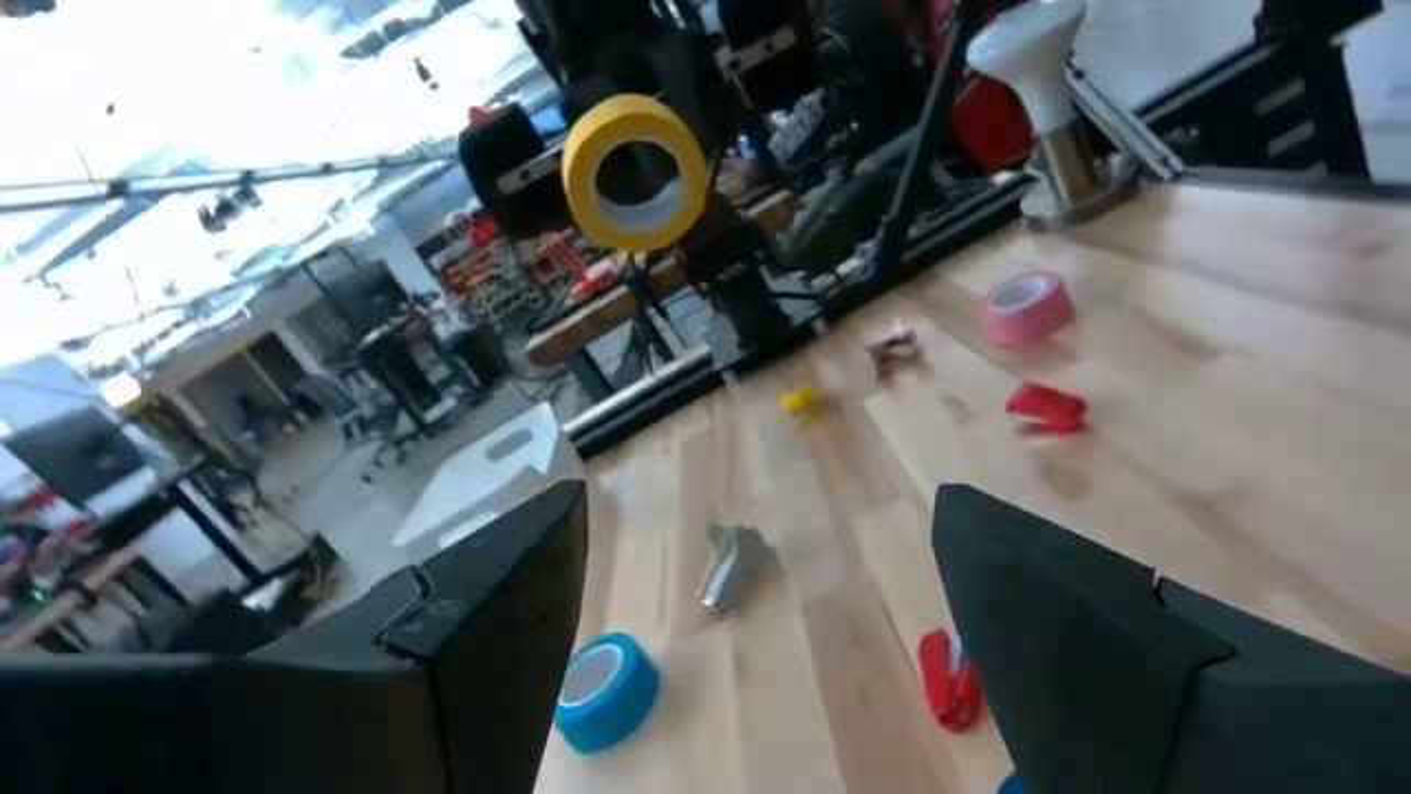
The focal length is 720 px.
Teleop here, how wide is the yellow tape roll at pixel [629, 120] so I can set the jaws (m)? ~0.060m.
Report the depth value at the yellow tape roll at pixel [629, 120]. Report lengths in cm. ~29.0cm.
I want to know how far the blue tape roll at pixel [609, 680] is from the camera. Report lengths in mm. ~383mm.
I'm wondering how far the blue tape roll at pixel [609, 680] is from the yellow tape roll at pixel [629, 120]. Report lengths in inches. ~11.1in.
